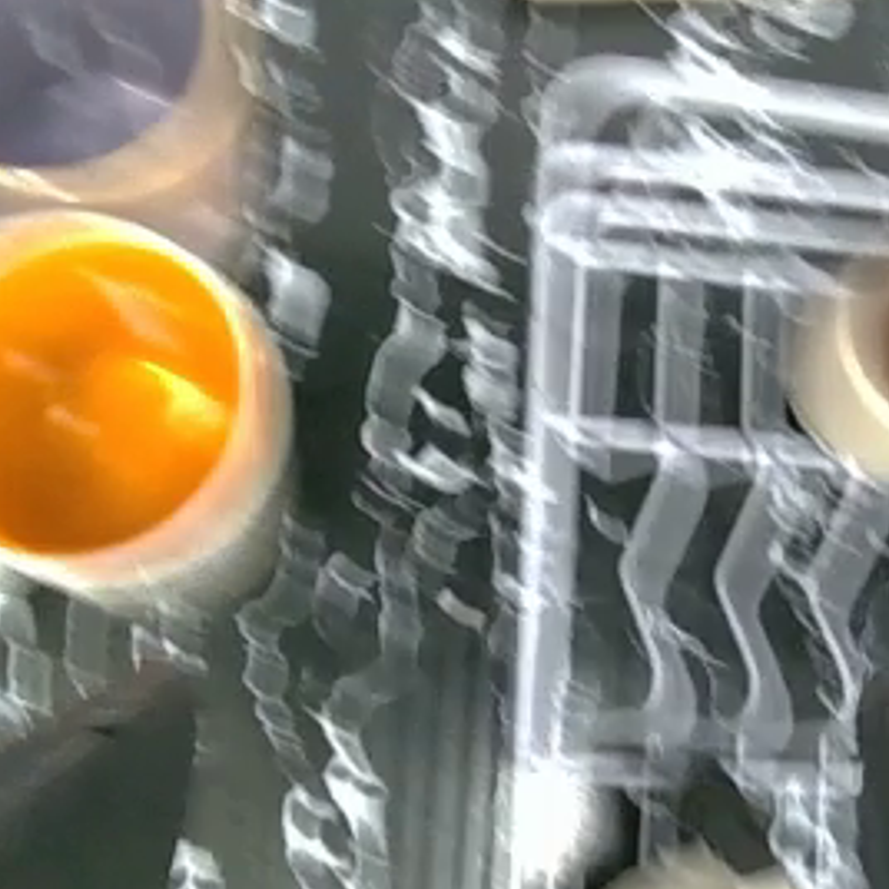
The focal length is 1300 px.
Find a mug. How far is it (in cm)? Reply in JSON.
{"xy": [84, 396], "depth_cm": 39.8}
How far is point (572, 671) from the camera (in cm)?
44.1
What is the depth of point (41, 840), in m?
0.103
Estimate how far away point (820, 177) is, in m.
0.481
